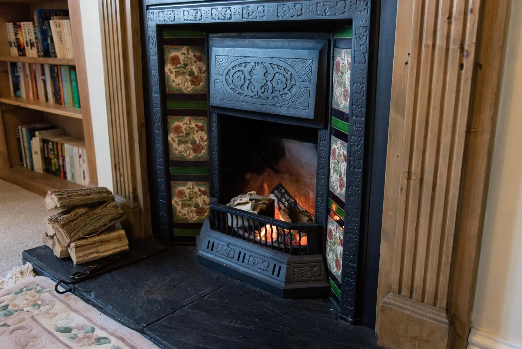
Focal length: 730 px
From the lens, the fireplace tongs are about 2.39m away.
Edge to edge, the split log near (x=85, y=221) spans 0.10m.
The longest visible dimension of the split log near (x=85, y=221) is 0.24m.
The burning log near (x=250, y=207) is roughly 0.10m across.
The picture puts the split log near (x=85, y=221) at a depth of 2.46m.
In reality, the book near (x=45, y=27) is 0.15m wide.
